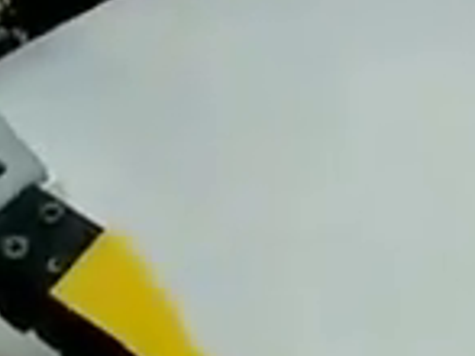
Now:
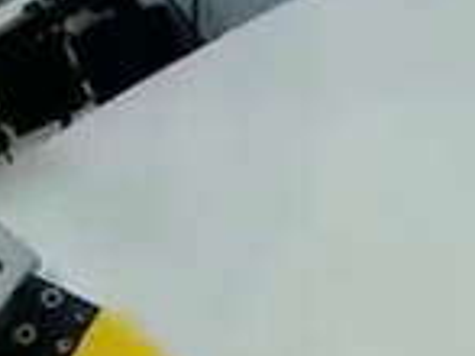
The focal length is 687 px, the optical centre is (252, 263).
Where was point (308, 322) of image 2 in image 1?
[315, 211]
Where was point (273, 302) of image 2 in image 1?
[278, 190]
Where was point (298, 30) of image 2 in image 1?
out of view
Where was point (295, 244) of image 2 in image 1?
[307, 135]
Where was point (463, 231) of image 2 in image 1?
out of view
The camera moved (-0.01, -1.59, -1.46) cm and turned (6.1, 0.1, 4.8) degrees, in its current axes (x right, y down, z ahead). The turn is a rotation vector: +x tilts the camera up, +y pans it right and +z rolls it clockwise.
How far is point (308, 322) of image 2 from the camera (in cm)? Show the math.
In image 1: (315, 211)
Lens distortion: small
With the camera's turn undone = (315, 211) rotated by (-6.1, -0.1, -4.8) degrees = (312, 279)
Disparity in y = 279 - 322 = -43 px
Pixels from centre = 279 - 263 = 16 px
Depth = (focal length × move down - pixels from centre × move ahead) / disparity = (687 × (-1.59) - 16 × (-1.46)) / (-43) = (-1092.33 - (-23.36)) / (-43) = -1068.97 / (-43) = 24.9 cm
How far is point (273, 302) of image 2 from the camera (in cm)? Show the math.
In image 1: (278, 190)
Lens distortion: small
With the camera's turn undone = (278, 190) rotated by (-6.1, -0.1, -4.8) degrees = (274, 261)
Disparity in y = 261 - 302 = -41 px
Pixels from centre = 261 - 263 = -2 px
Depth = (focal length × move down - pixels from centre × move ahead) / disparity = (687 × (-1.59) - (-2) × (-1.46)) / (-41) = (-1092.33 - 2.92) / (-41) = -1095.25 / (-41) = 26.7 cm
